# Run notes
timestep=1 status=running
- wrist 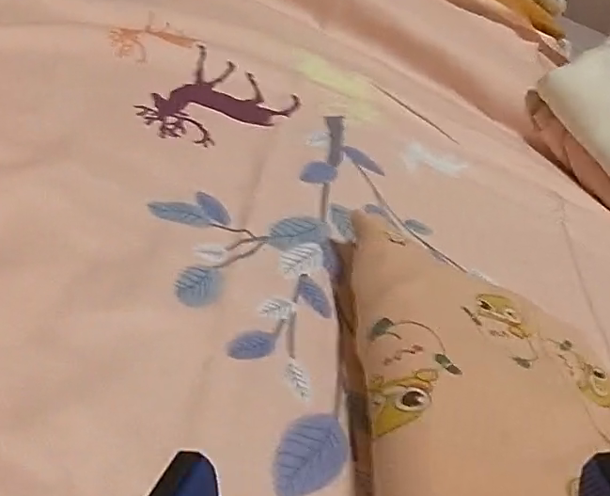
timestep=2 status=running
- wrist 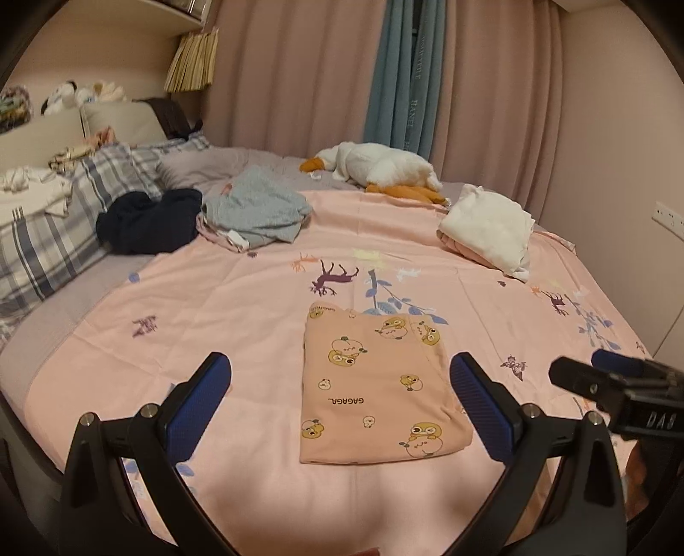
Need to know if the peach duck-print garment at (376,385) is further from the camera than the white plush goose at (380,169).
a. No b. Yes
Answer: a
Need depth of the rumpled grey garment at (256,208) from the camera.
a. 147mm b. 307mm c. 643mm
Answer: c
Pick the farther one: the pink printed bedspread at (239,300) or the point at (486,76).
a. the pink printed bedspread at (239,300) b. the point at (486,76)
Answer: b
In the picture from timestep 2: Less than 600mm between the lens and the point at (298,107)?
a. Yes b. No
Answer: b
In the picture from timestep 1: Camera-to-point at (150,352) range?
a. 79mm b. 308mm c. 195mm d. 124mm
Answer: c
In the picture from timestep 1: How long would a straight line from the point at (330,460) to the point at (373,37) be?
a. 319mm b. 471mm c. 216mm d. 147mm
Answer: b
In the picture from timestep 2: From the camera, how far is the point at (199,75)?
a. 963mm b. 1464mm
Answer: a
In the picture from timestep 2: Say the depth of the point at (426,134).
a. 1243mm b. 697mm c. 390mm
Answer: a
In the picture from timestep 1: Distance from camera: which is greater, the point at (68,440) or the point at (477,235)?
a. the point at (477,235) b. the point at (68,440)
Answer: a
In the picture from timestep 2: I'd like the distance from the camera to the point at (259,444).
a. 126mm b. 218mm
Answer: b
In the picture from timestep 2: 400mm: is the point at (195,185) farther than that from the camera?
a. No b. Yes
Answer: b
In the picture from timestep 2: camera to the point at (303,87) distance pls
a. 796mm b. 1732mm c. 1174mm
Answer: c
